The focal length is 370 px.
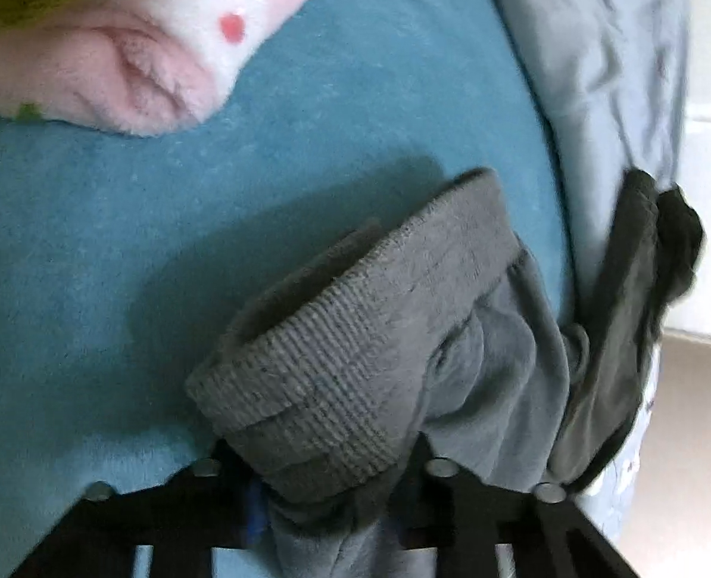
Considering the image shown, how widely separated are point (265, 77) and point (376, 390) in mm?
103

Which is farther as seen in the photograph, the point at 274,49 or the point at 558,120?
the point at 558,120

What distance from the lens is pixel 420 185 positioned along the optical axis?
6.15 inches

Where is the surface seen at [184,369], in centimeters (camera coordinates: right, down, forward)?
(-5.0, 2.4, 9.8)

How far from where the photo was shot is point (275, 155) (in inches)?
4.38

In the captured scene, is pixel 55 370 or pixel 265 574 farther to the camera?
pixel 265 574

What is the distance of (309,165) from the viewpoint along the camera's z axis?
120mm

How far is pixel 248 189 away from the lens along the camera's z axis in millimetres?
107

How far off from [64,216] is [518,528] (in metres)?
0.135

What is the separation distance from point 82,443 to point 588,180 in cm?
33.4

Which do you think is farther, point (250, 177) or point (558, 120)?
point (558, 120)

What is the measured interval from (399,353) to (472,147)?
0.139m

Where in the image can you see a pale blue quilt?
[607,45]

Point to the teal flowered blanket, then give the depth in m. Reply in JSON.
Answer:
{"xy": [24, 283], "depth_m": 0.065}

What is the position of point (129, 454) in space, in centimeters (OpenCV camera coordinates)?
(-6.7, 5.0, 8.7)

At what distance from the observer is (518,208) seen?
0.220 m

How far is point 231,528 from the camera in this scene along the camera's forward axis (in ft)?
0.204

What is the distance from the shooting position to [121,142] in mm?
79

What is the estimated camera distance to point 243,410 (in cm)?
7.6

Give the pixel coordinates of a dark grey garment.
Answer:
(631, 313)
